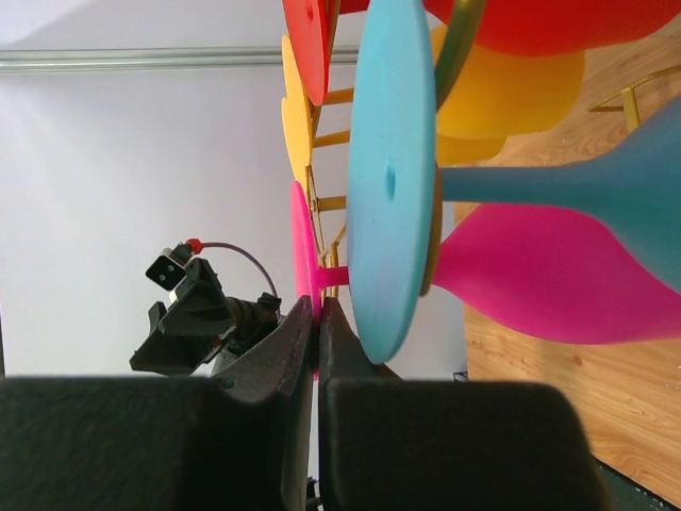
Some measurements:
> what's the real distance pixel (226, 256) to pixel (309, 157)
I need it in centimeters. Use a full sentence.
The vector from pixel (226, 256) to pixel (309, 157) has a length of 68.3 cm.
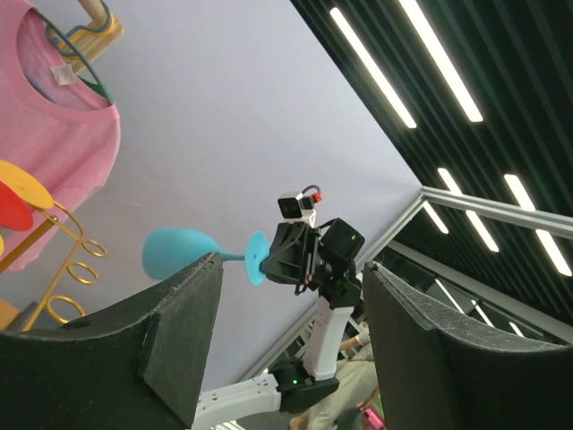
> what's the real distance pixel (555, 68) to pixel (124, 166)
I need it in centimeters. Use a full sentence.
The vector from pixel (555, 68) to pixel (124, 166) has a length of 203.5 cm.
